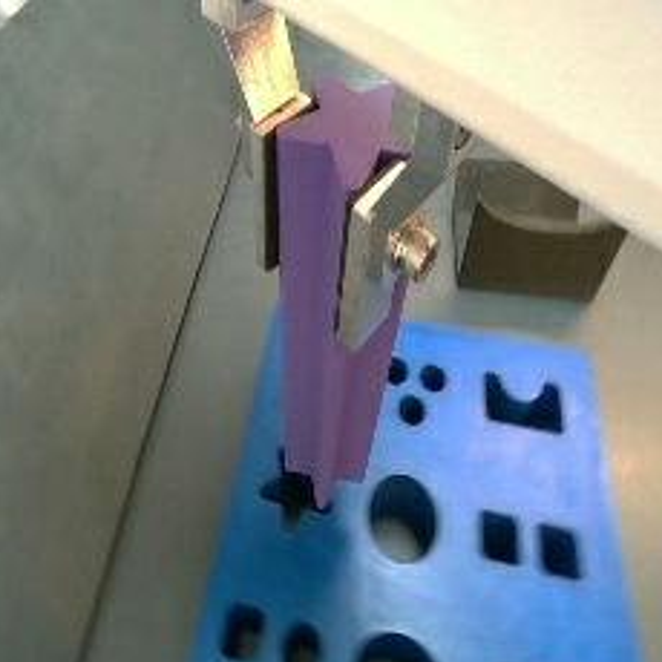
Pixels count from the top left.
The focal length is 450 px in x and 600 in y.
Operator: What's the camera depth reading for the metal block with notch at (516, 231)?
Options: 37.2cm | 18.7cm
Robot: 37.2cm
